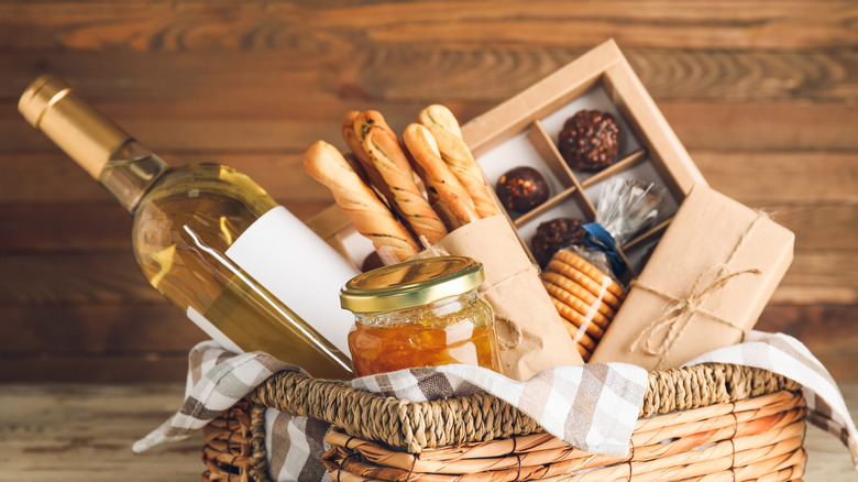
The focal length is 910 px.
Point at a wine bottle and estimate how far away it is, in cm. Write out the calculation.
Position in the image: (210, 240)
Endpoints: (29, 88), (349, 362)
Size in the image = √((349 − 29)² + (362 − 88)²) = 421 px
Actual size ≈ 23.7 cm
Depth = focal length × actual size ÷ size in the image = 910 × 23.7 ÷ 421 = 51.2 cm
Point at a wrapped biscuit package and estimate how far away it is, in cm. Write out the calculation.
Position in the image: (700, 284)
Endpoints: (623, 361), (768, 216)
Size in the image = √((768 − 623)² + (361 − 216)²) = 205 px
Actual size ≈ 11.5 cm
Depth = focal length × actual size ÷ size in the image = 910 × 11.5 ÷ 205 = 51.0 cm
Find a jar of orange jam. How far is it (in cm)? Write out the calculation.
Position in the image: (420, 316)
Endpoints: (343, 307), (493, 315)
Size in the image = √((493 − 343)² + (315 − 307)²) = 150 px
Actual size ≈ 6.8 cm
Depth = focal length × actual size ÷ size in the image = 910 × 6.8 ÷ 150 = 41.3 cm
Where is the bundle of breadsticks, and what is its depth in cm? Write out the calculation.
Position in the image: (442, 222)
Endpoints: (343, 119), (576, 363)
Size in the image = √((576 − 343)² + (363 − 119)²) = 337 px
Actual size ≈ 18.7 cm
Depth = focal length × actual size ÷ size in the image = 910 × 18.7 ÷ 337 = 50.5 cm
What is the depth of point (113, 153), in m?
0.509
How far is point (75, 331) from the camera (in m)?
0.832
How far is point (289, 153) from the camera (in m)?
0.810
